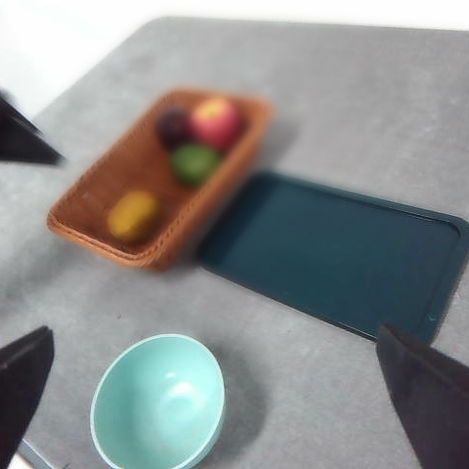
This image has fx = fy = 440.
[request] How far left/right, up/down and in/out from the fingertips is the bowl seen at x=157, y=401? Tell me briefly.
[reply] 5.6 cm left, 23.3 cm down and 23.4 cm forward.
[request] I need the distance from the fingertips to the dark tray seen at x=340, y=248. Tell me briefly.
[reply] Estimated at 38.2 cm.
